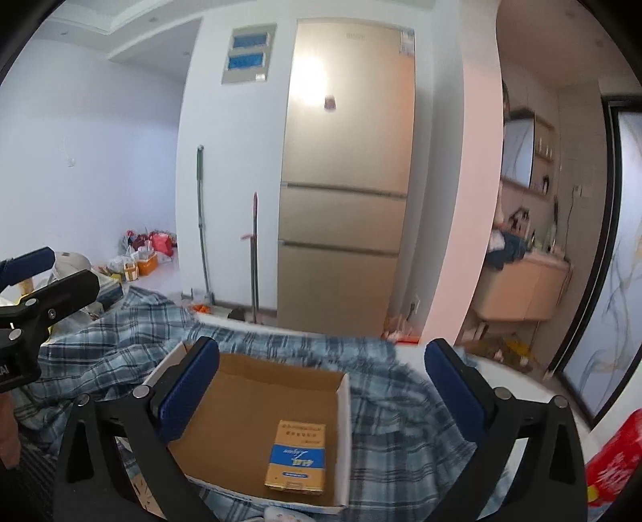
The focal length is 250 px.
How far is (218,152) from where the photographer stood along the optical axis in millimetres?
1400

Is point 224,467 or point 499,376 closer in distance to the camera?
point 224,467

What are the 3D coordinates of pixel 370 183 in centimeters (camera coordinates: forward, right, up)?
(92.4, 20.0, 33.6)

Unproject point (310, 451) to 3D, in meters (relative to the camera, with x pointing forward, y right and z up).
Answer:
(0.203, -0.010, -0.189)

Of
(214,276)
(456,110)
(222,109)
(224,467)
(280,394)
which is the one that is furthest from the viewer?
(214,276)

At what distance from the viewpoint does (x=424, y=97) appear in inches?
46.71

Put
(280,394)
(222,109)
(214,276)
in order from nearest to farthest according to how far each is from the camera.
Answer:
(280,394)
(222,109)
(214,276)

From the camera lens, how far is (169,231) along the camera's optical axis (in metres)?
2.999

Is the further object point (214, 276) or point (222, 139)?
point (214, 276)

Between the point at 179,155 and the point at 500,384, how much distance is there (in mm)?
1990

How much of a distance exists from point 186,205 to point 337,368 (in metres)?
1.656

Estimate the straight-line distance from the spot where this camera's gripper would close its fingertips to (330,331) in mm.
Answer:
1078

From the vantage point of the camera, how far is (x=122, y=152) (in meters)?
1.877

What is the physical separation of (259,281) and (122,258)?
1778 mm

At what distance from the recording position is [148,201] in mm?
2502

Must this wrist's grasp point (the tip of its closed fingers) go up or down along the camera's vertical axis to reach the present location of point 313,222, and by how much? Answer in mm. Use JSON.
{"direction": "up", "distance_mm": 223}

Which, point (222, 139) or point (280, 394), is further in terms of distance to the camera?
point (222, 139)

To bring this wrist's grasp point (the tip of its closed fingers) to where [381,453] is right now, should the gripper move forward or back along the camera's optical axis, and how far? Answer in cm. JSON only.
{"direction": "forward", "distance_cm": 8.9}

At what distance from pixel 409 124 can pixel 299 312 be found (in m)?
0.966

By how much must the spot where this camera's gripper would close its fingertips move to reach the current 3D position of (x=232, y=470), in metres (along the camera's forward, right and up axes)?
(0.051, -0.092, -0.173)

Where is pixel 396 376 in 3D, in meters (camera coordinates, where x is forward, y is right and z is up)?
(0.317, 0.109, -0.154)

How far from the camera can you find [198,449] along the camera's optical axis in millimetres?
192

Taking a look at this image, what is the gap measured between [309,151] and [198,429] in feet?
3.117

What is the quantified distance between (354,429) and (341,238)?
82.3 centimetres

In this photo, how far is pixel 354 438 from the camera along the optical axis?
0.791ft

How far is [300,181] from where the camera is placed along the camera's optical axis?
947mm

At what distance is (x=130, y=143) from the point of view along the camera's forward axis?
1934 mm
